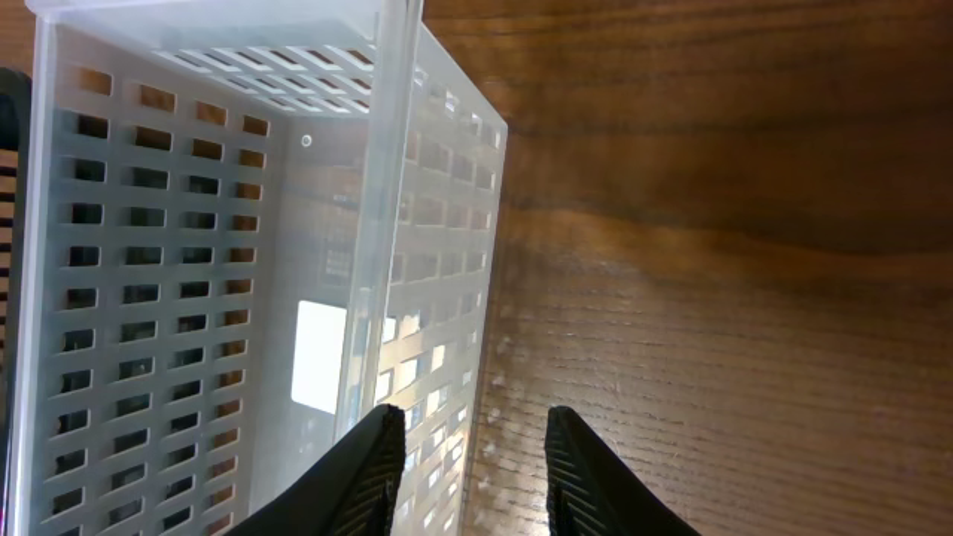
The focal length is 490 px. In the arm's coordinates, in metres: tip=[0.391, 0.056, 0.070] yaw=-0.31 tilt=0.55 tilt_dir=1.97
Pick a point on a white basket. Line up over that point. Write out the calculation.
White basket: pixel (259, 228)
Spot straight below the gripper: (558, 361)
Error right in the image: about -0.134 m
Error up in the image: about 0.048 m
Image right, in the arm's axes = (cos(yaw), sin(yaw)) = (cos(-0.31), sin(-0.31)) = (0.952, -0.305)
Image up, in the arm's axes = (-sin(yaw), cos(yaw)) = (0.305, 0.952)
Move = error right * image right + error up * image up = -0.134 * (0.952, -0.305) + 0.048 * (0.305, 0.952) = (-0.113, 0.087) m
New position = tip + move = (0.391, 0.056) + (-0.113, 0.087) = (0.278, 0.143) m
Distance to move = sqrt((-0.113)^2 + 0.087^2) = 0.143 m
Lined up before the move (within 0.02 m)? 0.143 >= 0.02, so no
